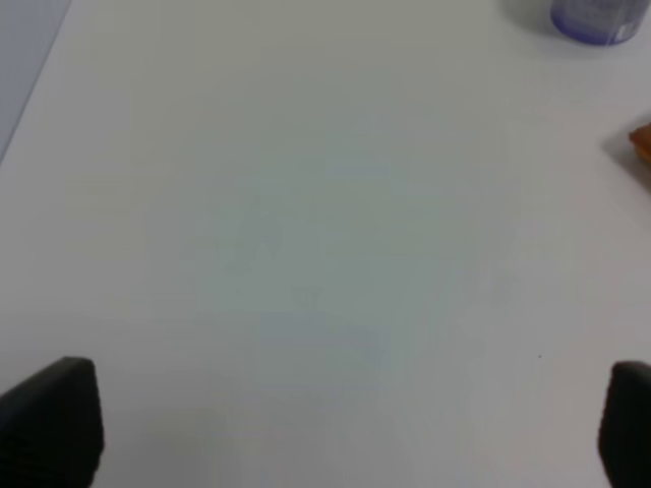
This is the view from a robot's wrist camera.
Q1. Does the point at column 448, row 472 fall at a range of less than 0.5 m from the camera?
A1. yes

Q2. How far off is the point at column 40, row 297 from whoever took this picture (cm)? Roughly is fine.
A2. 38 cm

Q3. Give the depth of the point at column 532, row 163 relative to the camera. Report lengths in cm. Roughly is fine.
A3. 41 cm

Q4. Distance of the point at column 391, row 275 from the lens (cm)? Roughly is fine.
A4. 37 cm

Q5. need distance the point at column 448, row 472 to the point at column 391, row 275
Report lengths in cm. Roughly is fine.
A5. 12 cm

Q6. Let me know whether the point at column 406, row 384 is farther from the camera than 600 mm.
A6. no

